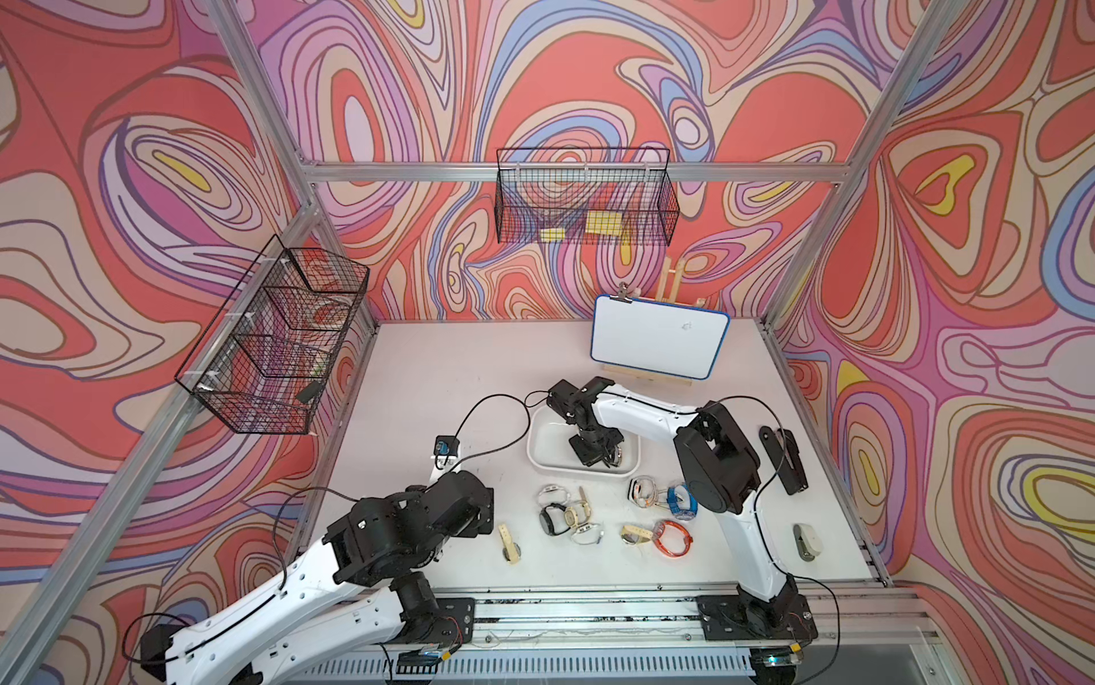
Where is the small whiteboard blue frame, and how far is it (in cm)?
(616, 327), 101.0 cm
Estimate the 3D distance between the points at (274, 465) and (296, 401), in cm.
20.3
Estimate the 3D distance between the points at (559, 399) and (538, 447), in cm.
20.9
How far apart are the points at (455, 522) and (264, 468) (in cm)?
55.0
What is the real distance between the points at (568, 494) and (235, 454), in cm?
62.9
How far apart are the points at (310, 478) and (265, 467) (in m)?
0.160
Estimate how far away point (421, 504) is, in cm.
51.2
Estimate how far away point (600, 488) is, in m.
0.905
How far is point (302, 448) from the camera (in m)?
0.917
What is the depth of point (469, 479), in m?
0.538
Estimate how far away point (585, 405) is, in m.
0.719
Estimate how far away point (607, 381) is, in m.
0.741
